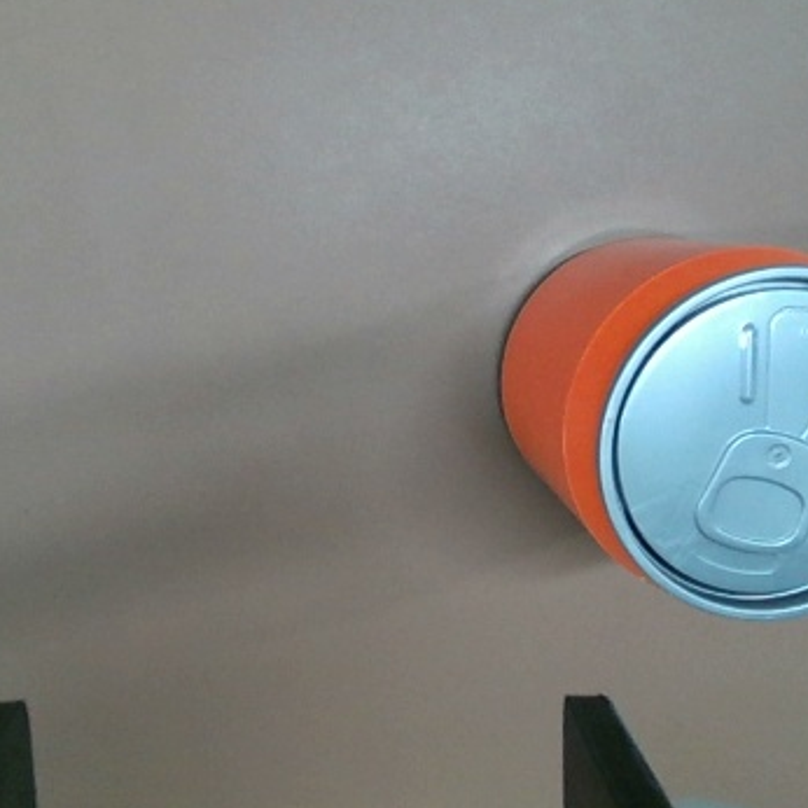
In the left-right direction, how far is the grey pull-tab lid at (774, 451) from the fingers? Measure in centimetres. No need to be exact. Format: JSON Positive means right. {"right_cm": 20}
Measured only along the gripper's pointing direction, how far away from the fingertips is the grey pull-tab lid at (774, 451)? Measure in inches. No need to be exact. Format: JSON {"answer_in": 10}
